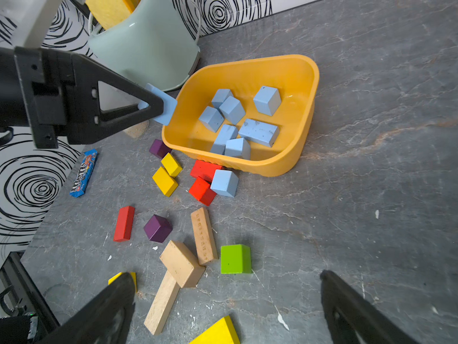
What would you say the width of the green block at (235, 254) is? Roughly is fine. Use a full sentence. The green block at (235, 254) has a width of 4 cm.
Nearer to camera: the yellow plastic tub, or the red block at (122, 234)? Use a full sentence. In this photo, of the yellow plastic tub and the red block at (122, 234), the one closer to the camera is the yellow plastic tub.
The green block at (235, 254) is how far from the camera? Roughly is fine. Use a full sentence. The green block at (235, 254) lies at roughly 23 cm from the camera.
